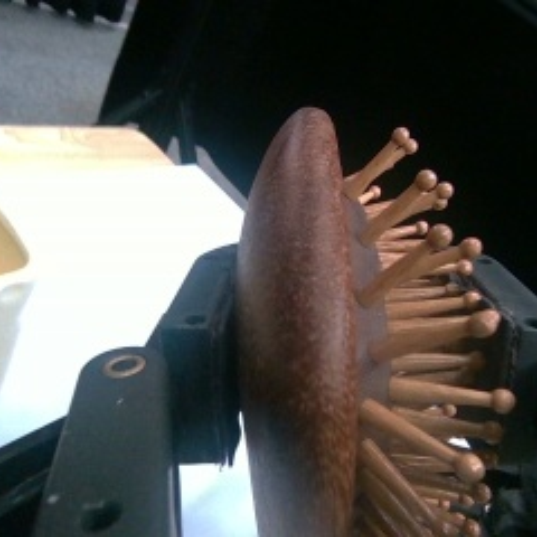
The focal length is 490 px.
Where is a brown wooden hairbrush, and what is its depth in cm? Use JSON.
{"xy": [397, 374], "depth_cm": 8.9}
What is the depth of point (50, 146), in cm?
46.0
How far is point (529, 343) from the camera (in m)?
0.079
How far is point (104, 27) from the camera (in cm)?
221.3
